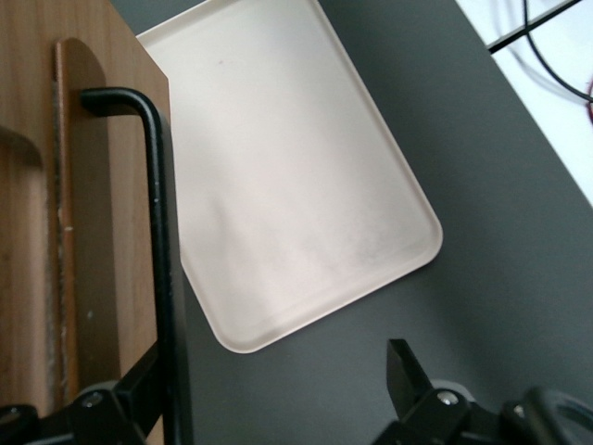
[request] Note to self: check how much farther the spot at pixel (501, 84) is from the camera than the spot at pixel (160, 196).
[reply] 26.7 cm
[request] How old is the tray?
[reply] I can't tell the tray's age from the photo.
[request] I'd like the distance from the camera to the spot at pixel (380, 47).
[reply] 40.7 cm
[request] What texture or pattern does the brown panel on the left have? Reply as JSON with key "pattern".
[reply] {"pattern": "wood grain"}
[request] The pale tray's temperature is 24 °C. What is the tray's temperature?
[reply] 24 °C
[request] Find the depth of the thin black metal bar handle at (162, 251).
[reply] 13.0 cm
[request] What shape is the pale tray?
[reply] Rectangle with rounded corners
